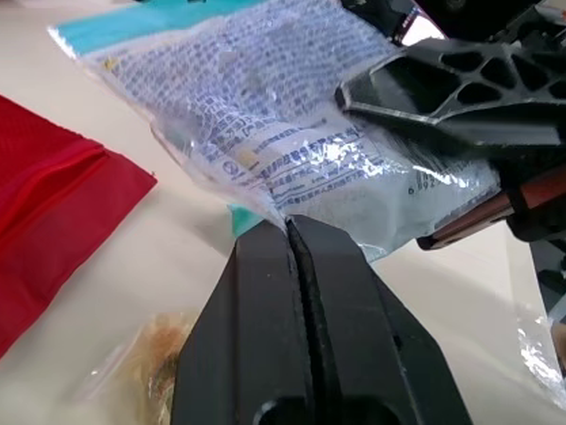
If you measured from the camera, how much farther would the surface at 92,144 be than the surface at 139,35? Answer in a sentence. The depth offset of the surface at 92,144 relative to the surface at 139,35 is 194 mm.
Camera distance of the surface at 206,18? Answer in a sentence. The scene depth at the surface at 206,18 is 136 mm.
whats closer to the camera the surface at 359,201 or the surface at 163,325
Answer in a sentence. Comparing the surface at 359,201 and the surface at 163,325, the smaller distance from the camera belongs to the surface at 359,201.
Give an estimate of the distance between the surface at 139,35 and the surface at 206,18. Answer in a sentence. Taking depth into account, the surface at 139,35 and the surface at 206,18 are 19 mm apart.
I'd like the distance from the camera to the surface at 509,126. Answer in a sentence. The distance between the lens and the surface at 509,126 is 128 mm.
Say the depth of the surface at 331,129. Answer in a sentence. From the viewpoint of this photo, the surface at 331,129 is 116 mm away.
